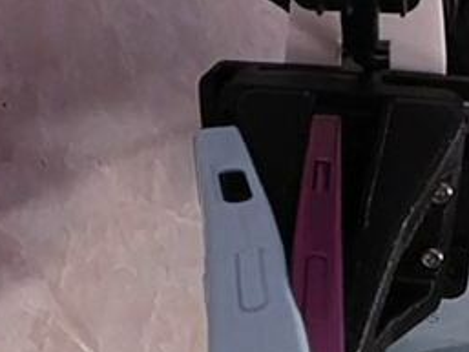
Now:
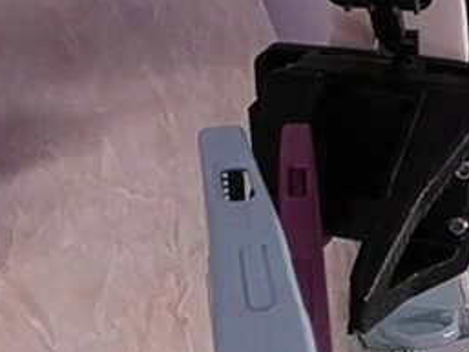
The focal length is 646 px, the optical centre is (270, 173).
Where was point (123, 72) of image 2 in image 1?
[175, 92]
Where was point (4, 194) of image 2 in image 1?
[58, 214]
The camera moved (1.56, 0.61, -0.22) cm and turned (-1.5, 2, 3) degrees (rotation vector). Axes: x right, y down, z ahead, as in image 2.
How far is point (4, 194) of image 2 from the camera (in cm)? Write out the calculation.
Match in image 1: (58, 214)
Lens distortion: too large to triangulate
Depth ≈ 23.9 cm
